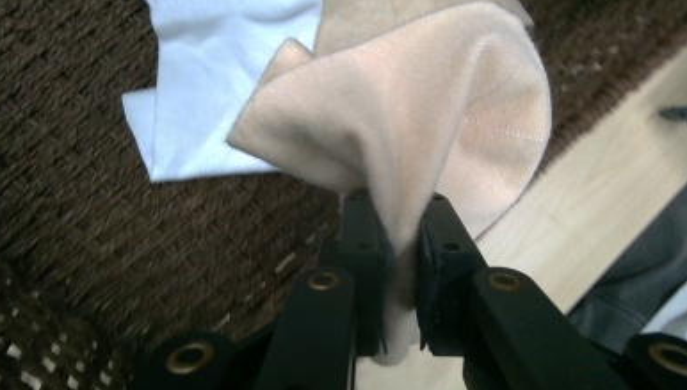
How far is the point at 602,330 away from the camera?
1.338 feet

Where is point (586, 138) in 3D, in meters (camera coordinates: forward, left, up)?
(0.288, -0.186, 0.044)

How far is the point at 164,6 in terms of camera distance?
0.194 meters

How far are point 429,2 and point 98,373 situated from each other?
0.857ft

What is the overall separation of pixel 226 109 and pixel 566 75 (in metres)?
0.181

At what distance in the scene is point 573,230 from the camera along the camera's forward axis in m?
0.295

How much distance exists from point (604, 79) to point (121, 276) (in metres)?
0.267

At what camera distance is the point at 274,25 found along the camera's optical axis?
21.2cm

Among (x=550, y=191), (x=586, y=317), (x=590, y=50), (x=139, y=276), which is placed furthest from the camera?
(x=586, y=317)

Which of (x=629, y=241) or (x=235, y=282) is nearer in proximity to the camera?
(x=235, y=282)

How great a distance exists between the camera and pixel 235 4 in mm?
205

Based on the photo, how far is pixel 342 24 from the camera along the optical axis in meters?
0.204

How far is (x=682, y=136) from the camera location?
31.0 centimetres

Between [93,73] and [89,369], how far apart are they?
15.0 centimetres

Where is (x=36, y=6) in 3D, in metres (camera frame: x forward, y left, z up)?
(0.199, 0.154, 0.095)

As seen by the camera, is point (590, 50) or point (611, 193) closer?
point (590, 50)

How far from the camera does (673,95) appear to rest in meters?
0.303
